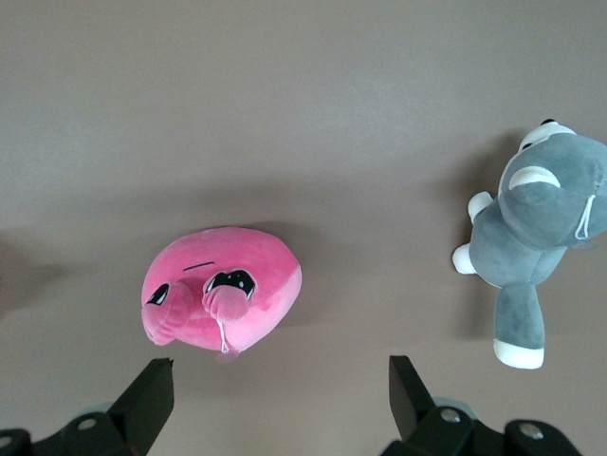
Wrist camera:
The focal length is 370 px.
How far laterally do the gripper fingers have to travel to be aligned with the pink toy?
[A] 6.4 cm to the right
[B] 6.4 cm to the left
Answer: [B] 6.4 cm to the left
Along the tool's pointing axis, how far past the tip is the pink toy?
[A] 6.8 cm
[B] 10.8 cm
[C] 17.2 cm
Answer: [C] 17.2 cm
